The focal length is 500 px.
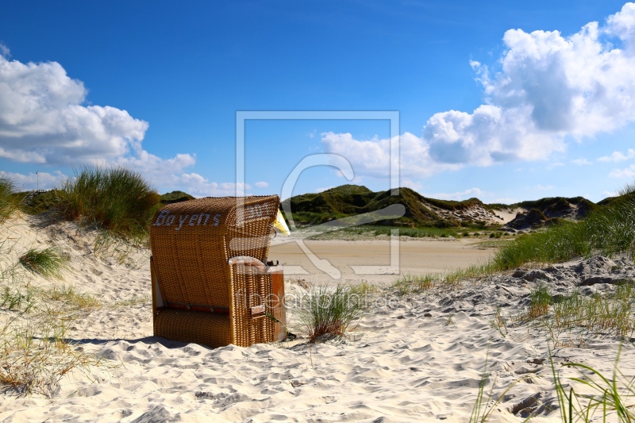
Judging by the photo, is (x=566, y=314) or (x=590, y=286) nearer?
(x=566, y=314)

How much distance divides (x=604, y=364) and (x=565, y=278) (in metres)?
3.67

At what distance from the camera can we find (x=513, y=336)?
4758mm

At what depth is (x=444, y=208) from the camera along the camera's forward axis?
40688mm

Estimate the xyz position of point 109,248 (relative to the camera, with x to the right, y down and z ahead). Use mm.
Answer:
(-4447, 799, 10711)

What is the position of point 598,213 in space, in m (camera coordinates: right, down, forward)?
(5.45, 0.05, 9.71)

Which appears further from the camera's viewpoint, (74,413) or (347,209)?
(347,209)

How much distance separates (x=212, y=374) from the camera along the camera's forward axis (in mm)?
4215

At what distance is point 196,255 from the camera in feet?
17.3

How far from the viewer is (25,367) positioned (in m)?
3.90

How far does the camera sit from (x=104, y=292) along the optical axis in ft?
28.6

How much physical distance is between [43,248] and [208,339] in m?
5.98

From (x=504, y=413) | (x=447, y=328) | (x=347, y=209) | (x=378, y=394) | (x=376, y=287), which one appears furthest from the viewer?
(x=347, y=209)

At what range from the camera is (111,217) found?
36.7 ft

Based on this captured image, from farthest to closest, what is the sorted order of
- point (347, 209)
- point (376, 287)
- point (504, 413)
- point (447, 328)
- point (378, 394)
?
1. point (347, 209)
2. point (376, 287)
3. point (447, 328)
4. point (378, 394)
5. point (504, 413)

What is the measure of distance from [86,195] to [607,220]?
10.8 meters

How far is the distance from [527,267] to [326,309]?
4878 millimetres

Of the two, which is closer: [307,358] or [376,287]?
[307,358]

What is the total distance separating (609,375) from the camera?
3.37m

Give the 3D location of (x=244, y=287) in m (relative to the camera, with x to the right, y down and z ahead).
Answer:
(-0.77, 0.81, 5.31)

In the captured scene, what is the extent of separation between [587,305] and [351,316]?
2440 millimetres

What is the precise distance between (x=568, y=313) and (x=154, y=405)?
13.1 feet

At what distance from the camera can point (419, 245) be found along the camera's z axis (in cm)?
2033
